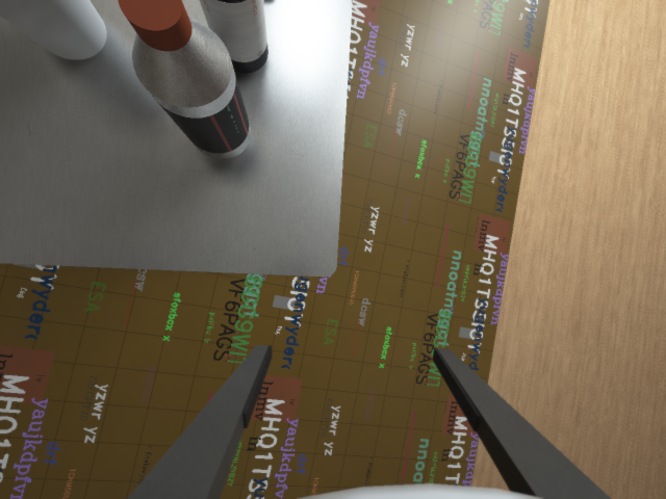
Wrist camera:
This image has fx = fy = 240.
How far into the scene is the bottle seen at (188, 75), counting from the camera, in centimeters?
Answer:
Roughly 15.0 cm
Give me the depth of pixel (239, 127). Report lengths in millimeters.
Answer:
Roughly 217 mm
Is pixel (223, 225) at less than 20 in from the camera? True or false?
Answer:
True
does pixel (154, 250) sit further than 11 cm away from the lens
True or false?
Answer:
True
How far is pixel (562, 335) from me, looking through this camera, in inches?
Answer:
Roughly 42.7 in
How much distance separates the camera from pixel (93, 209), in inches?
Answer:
Roughly 9.0 in
